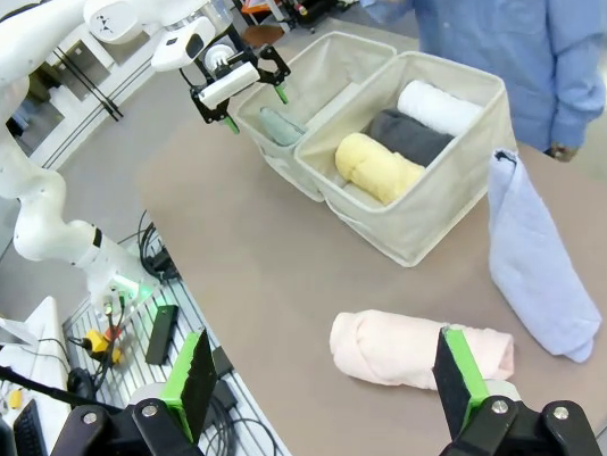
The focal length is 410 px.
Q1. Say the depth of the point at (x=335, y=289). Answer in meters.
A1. ~0.633 m.

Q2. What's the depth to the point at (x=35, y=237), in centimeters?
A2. ~78.4 cm.

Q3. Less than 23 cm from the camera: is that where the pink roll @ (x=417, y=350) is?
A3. No.

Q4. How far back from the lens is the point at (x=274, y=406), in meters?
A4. ~0.569 m.

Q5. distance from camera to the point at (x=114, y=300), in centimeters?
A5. ~101.7 cm.

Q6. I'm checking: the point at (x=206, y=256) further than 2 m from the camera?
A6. No.

